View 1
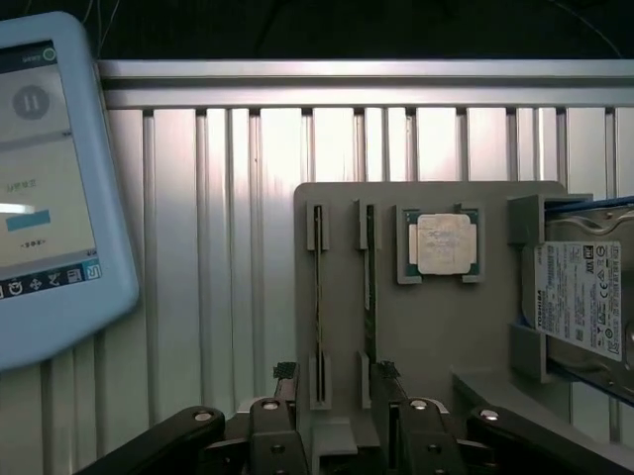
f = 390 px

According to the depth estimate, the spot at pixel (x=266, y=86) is 30 cm from the camera.
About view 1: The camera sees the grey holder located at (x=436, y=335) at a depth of 29 cm.
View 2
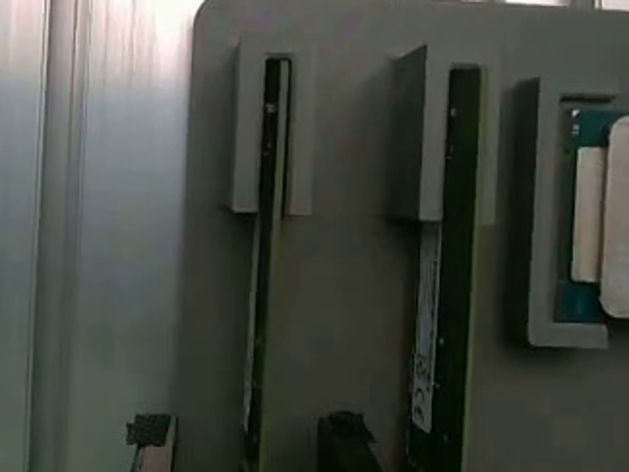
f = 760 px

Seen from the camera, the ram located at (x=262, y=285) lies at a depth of 16 cm.
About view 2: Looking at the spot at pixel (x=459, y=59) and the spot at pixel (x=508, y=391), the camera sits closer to the spot at pixel (x=459, y=59).
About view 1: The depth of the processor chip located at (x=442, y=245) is 28 cm.
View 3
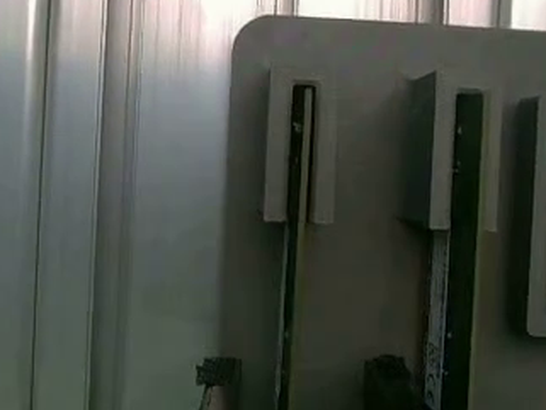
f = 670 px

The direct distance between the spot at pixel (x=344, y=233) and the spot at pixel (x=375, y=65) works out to 4 cm.
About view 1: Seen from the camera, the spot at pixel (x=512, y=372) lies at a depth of 29 cm.
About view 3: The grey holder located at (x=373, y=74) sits 17 cm from the camera.
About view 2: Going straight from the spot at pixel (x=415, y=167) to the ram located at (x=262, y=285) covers 4 cm.
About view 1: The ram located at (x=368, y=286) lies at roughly 27 cm from the camera.
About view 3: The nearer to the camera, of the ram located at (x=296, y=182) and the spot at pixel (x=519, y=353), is the ram located at (x=296, y=182).
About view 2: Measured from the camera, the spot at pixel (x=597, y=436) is 19 cm away.
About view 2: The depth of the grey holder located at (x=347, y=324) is 17 cm.
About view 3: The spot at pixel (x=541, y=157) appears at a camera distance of 16 cm.
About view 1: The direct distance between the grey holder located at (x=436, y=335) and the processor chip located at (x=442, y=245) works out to 7 cm.
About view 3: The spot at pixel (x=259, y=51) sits 17 cm from the camera.
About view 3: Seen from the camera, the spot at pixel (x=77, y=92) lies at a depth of 17 cm.
